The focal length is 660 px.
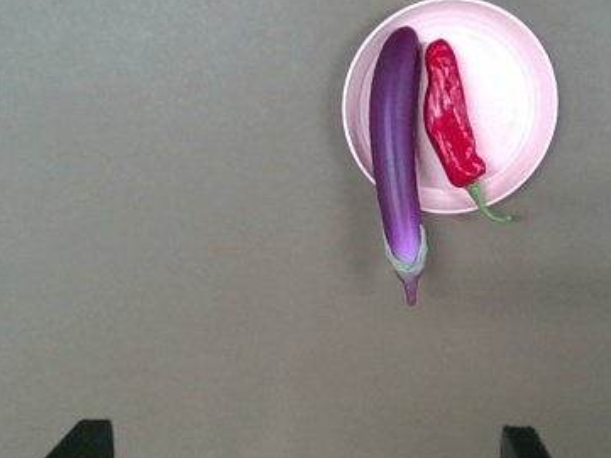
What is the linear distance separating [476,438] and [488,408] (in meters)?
0.037

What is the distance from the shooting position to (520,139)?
2.010ft

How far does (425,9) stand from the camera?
1.924ft

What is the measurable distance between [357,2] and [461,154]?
17.4 centimetres

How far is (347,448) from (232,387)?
140mm

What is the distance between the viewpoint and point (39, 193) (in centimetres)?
67.4

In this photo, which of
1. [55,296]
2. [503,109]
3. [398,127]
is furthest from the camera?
[55,296]

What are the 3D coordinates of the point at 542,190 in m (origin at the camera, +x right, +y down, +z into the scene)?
(0.234, -0.038, 0.632)

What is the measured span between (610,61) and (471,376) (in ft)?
1.125

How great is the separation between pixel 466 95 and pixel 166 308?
1.214ft

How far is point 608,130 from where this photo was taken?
0.614 m

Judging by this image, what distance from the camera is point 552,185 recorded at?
0.630 m

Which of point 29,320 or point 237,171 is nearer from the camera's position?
point 237,171

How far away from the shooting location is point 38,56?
25.35 inches

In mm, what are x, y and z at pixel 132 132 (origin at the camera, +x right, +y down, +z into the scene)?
(-168, -95, 653)

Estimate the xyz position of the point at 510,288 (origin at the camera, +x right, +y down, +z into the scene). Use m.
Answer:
(0.209, 0.060, 0.655)

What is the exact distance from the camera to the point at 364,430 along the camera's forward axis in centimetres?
70.1

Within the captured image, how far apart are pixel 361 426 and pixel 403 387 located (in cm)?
6.3

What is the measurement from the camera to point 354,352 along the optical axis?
2.242 feet

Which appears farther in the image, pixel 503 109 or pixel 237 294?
pixel 237 294

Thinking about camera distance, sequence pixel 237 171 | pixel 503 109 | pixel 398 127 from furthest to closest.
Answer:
pixel 237 171, pixel 503 109, pixel 398 127

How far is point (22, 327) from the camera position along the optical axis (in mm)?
707

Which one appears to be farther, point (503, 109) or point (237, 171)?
point (237, 171)
